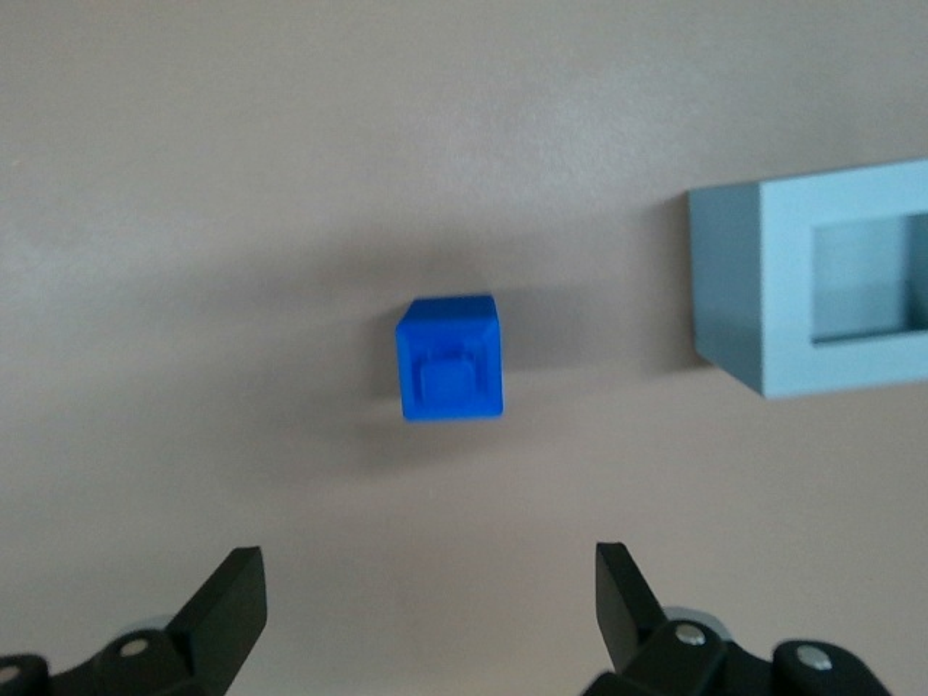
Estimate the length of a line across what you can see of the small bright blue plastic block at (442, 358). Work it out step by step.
True size ≈ 4.2 cm
Opposite edges: (397, 361), (500, 355)
Apparent size = √((500 − 397)² + (361 − 355)²) = 103 px
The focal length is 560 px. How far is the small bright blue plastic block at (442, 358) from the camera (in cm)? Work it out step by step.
Distance from the camera = focal length × true size / apparent size = 560 × 4.2 / 103 = 22.8 cm
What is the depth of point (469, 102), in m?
0.279
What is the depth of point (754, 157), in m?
0.282
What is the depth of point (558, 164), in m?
0.285
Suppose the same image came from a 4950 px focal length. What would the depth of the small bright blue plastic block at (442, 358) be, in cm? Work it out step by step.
Distance from the camera = focal length × true size / apparent size = 4950 × 4.2 / 103 = 201.8 cm
